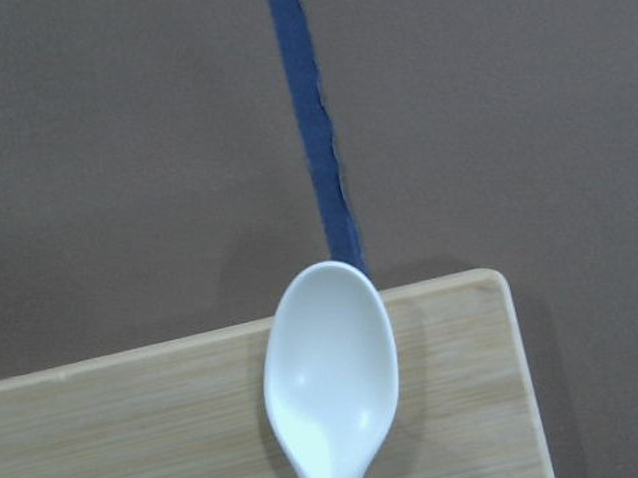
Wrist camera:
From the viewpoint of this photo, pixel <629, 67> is 178 millimetres away.
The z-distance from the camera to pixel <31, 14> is 189 millimetres.
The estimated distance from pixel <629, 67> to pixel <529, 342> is 85 millimetres.
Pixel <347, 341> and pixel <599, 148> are 94 millimetres apart.
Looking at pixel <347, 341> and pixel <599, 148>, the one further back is pixel <599, 148>.
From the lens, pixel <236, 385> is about 164 millimetres away.
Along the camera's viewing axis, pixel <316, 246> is 180 millimetres out.
